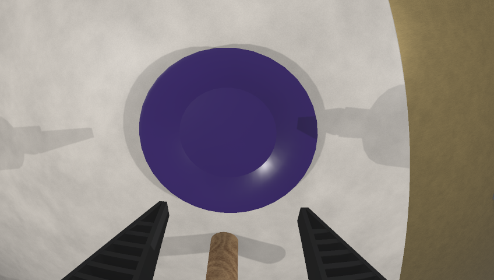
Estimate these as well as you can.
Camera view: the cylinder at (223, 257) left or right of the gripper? Left.
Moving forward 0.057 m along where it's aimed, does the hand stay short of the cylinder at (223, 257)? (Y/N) Y.
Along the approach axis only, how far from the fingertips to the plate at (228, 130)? Roughly 11.5 cm.
